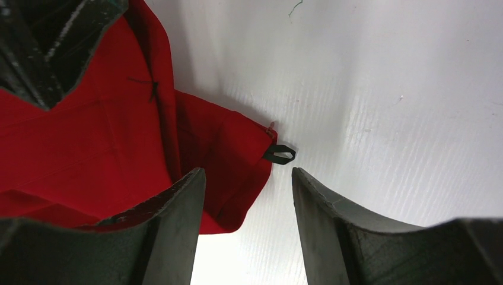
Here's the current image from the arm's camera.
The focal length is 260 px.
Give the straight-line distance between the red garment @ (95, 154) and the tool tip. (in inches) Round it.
5
